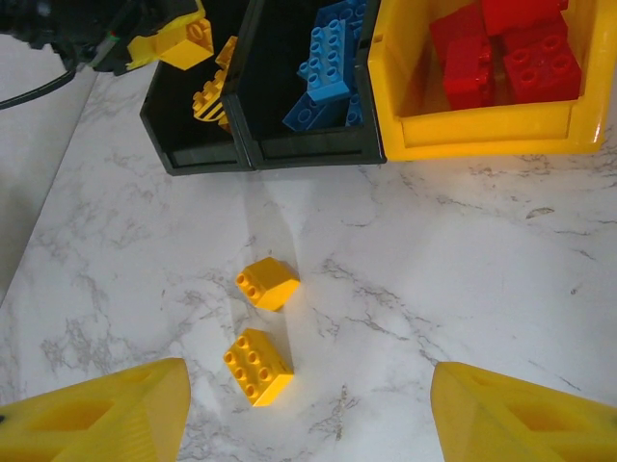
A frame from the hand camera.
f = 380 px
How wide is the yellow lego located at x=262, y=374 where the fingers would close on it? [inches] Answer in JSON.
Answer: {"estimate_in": 1.3}
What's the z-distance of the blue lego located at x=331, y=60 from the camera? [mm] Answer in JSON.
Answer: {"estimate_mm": 290}
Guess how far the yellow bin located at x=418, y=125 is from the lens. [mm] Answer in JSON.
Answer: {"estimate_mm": 241}
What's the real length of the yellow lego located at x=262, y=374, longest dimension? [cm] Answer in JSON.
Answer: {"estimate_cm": 5.2}
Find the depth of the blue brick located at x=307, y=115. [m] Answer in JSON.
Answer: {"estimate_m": 0.327}
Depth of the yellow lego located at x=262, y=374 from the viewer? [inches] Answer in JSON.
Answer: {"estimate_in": 10.5}
